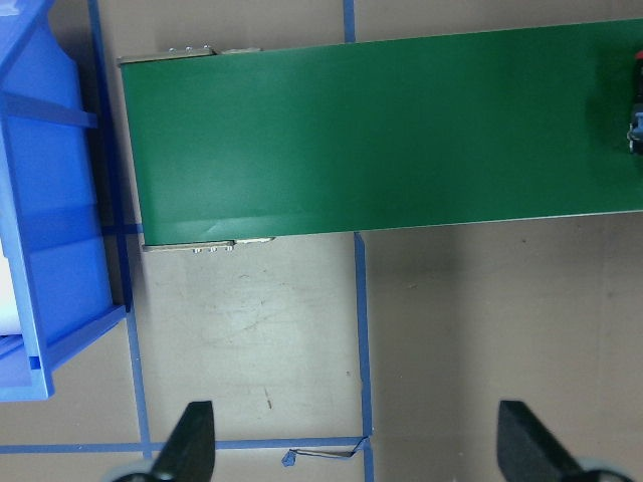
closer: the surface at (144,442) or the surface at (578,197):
The surface at (578,197).
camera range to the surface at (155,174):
38.9cm.
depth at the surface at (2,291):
44.3cm.
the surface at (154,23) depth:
43.5cm.
